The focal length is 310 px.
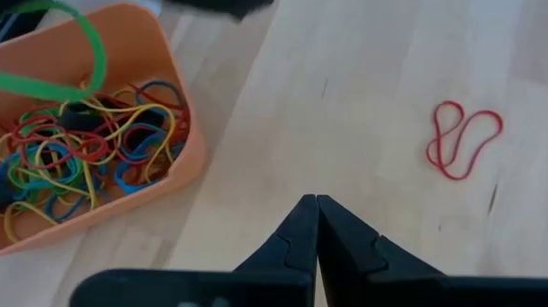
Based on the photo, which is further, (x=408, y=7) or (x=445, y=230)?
(x=408, y=7)

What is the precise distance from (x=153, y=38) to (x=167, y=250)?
17.3 centimetres

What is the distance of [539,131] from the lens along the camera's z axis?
267 millimetres

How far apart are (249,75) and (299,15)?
0.283ft

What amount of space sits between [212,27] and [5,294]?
0.979 ft

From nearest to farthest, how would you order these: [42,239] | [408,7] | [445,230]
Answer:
[42,239] < [445,230] < [408,7]

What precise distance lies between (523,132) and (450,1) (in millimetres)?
153

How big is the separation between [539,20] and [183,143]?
36.9cm

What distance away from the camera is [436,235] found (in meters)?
0.24

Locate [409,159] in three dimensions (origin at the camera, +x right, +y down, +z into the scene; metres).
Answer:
(0.118, 0.005, 0.266)

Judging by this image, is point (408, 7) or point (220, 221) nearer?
point (220, 221)

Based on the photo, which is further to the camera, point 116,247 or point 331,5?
point 331,5

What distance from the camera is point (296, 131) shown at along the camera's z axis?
0.28m

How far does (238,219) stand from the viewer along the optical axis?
258 millimetres

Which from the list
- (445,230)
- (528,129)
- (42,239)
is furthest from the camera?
(528,129)

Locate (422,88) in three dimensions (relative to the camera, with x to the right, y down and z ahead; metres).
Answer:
(0.140, -0.062, 0.286)

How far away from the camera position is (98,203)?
252 millimetres

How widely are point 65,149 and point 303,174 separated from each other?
0.632 ft

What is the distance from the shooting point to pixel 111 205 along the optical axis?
211 mm

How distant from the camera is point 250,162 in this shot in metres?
0.27

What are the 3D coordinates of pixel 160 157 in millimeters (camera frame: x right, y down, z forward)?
(-96, 3, 259)

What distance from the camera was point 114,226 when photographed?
0.856 ft

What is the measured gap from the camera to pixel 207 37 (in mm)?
316
